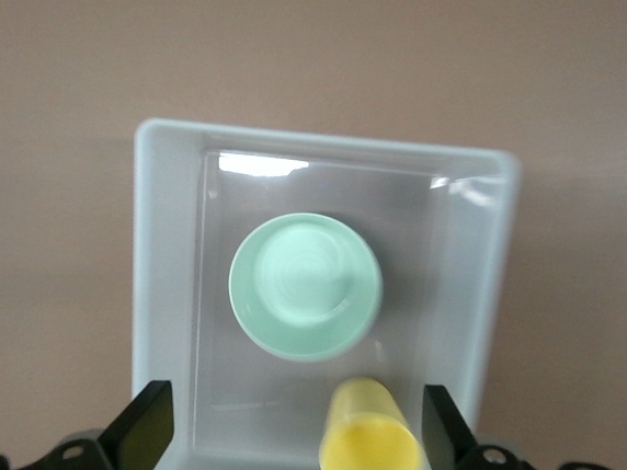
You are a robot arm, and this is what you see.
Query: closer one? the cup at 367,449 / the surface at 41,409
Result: the cup at 367,449
